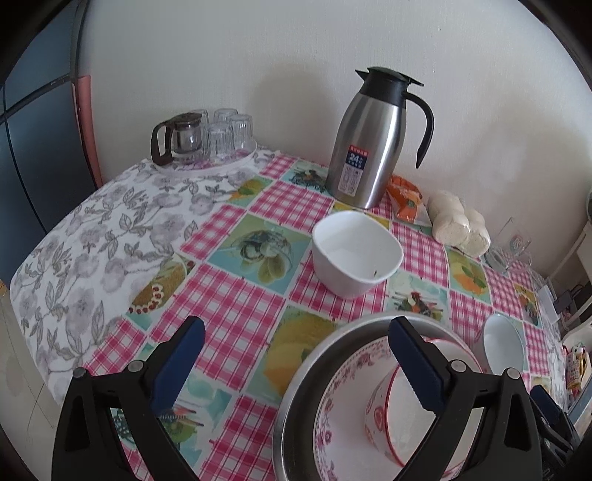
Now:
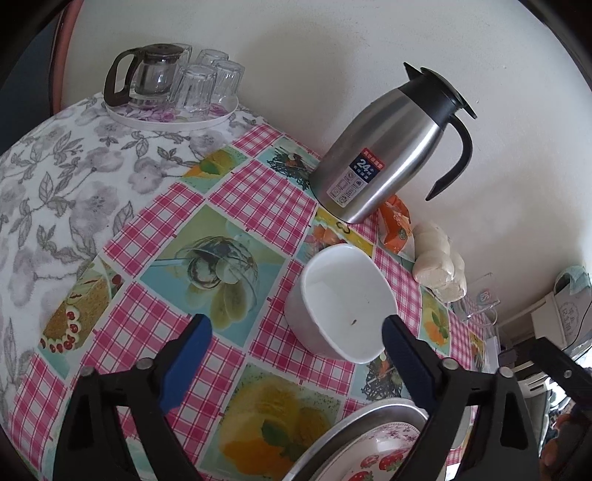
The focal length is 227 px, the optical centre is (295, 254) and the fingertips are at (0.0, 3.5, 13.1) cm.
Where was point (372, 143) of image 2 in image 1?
[356, 140]
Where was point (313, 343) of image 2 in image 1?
[339, 288]
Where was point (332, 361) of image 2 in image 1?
[361, 303]
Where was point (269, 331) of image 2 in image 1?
[304, 284]
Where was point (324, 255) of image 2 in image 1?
[328, 219]
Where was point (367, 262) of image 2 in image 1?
[371, 221]
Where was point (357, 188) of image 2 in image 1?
[357, 176]
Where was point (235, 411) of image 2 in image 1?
[279, 342]
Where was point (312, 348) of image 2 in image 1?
[340, 293]
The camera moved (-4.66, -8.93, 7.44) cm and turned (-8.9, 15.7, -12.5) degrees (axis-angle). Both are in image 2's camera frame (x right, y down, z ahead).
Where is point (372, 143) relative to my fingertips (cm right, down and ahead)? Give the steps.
Match in image 1: (356, 140)
Lens distortion: significant, but it mostly cancels in the depth
With the camera's turn undone = (356, 140) rotated by (8.9, -15.7, 12.5) degrees = (323, 110)
Parallax in x = 323 - 372 = -49 px
Pixels from centre = 323 - 295 = 28 px
Depth = (focal length · move right - pixels from centre · move ahead) / parallax = (227 · (-4.66) - 28 · 7.44) / (-49) = (-1057.82 - 208.32) / (-49) = -1266.14 / (-49) = 25.8 cm
Right of the camera ≈ 10.0 cm
Down from the camera ≈ -14.4 cm
From the fingertips = (right, down, depth) - fingertips = (10.0, -14.4, 25.8) - (0.0, 3.5, 13.1) = (10.0, -17.9, 12.7) cm
Between the fingers? no
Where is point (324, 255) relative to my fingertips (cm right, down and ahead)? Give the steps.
Match in image 1: (328, 219)
Lens distortion: small
With the camera's turn undone = (328, 219) rotated by (8.9, -15.7, 12.5) degrees = (277, 184)
Parallax in y = 184 - 255 = -71 px
Pixels from centre = 184 - 254 = -70 px
Depth = (focal length · move down - pixels from centre · move ahead) / parallax = (227 · (-8.93) - (-70) · 7.44) / (-71) = (-2027.11 - (-520.8)) / (-71) = -1506.31 / (-71) = 21.2 cm
Right of the camera = (x - centre x) · depth / focal length = (324 - 295) · 21.2 / 227 = 2.7 cm
Down from the camera = (y - centre y) · depth / focal length = (255 - 254) · 21.2 / 227 = 0.1 cm
From the fingertips = (right, down, depth) - fingertips = (2.7, 0.1, 21.2) - (0.0, 3.5, 13.1) = (2.7, -3.4, 8.1) cm
Between the fingers? no
